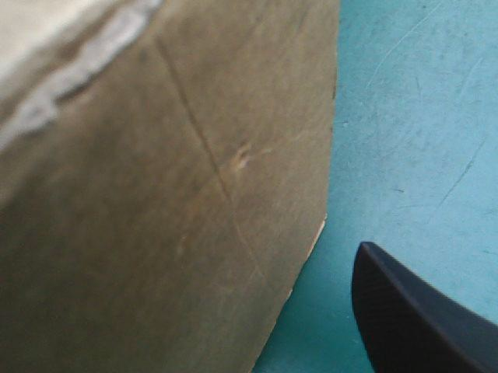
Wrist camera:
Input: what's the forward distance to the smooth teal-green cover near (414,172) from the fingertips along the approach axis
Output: About 9.3 cm.
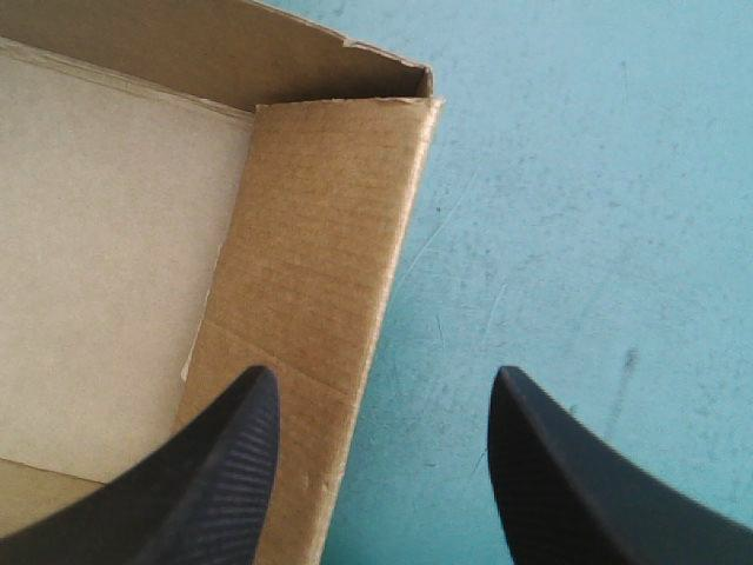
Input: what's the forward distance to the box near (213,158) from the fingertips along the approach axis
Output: About 16.3 cm.
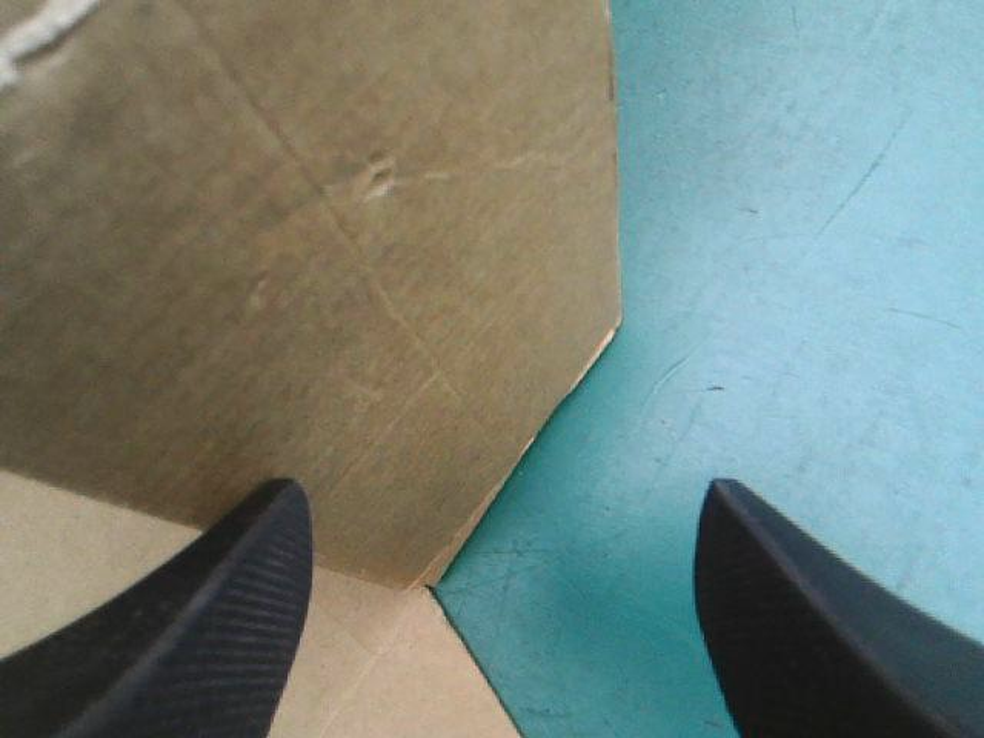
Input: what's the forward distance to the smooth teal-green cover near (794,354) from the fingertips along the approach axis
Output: About 10.2 cm.
